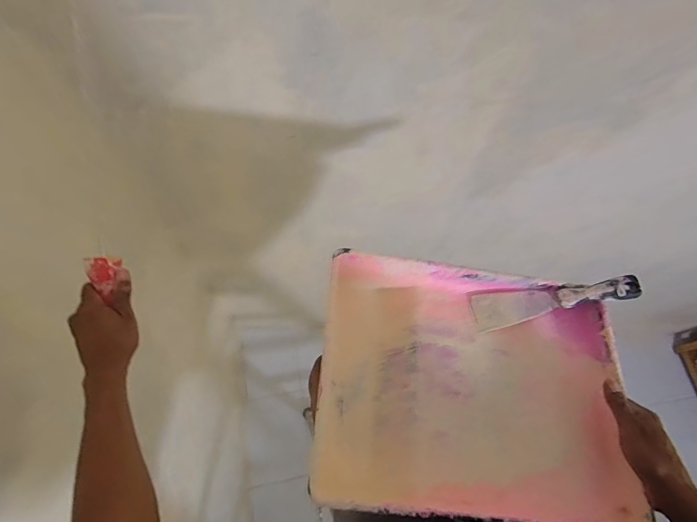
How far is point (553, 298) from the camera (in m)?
0.531
